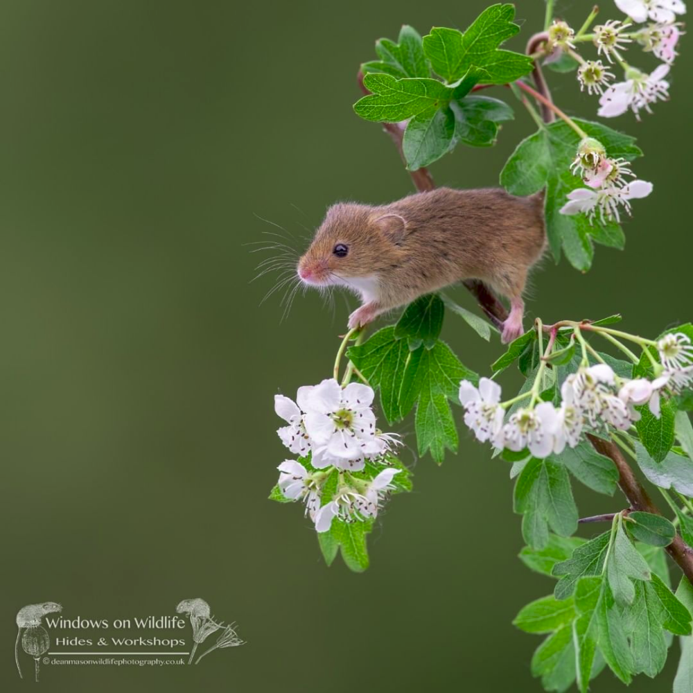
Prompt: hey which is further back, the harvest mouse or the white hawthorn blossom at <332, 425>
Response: the harvest mouse

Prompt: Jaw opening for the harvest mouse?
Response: about 2.2 centimetres

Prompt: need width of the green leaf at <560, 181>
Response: about 3.1 centimetres

